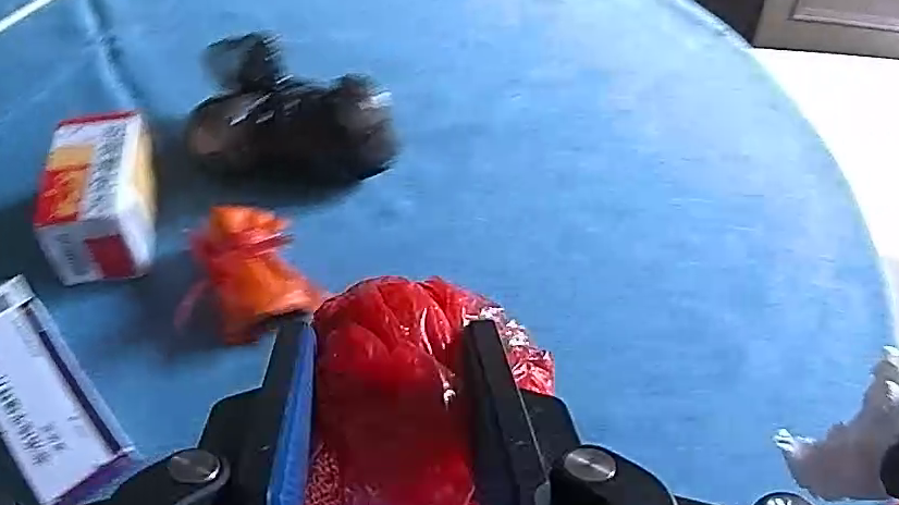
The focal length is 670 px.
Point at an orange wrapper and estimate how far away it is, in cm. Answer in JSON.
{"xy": [245, 282], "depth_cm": 29.4}
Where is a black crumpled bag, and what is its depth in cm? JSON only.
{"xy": [288, 124], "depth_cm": 34.7}
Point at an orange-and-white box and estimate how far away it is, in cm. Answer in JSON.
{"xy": [98, 195], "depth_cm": 30.2}
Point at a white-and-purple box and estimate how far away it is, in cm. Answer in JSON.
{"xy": [38, 391], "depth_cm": 25.4}
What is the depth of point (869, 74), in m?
1.515
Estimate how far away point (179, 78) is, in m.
0.450
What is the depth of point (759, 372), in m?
0.273
